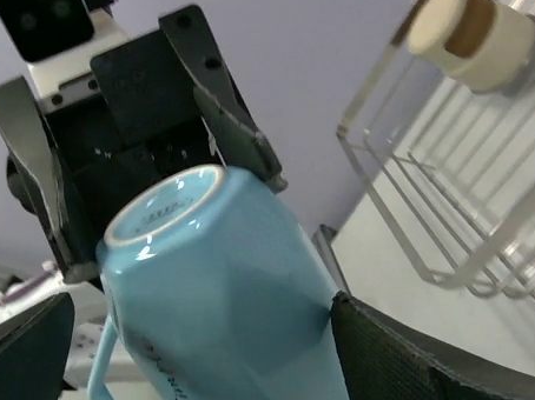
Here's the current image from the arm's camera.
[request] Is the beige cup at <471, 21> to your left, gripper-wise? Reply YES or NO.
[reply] NO
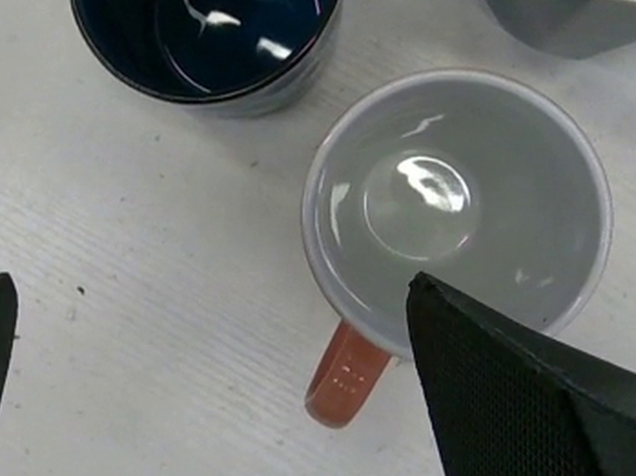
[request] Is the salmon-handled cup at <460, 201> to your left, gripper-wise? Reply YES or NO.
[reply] NO
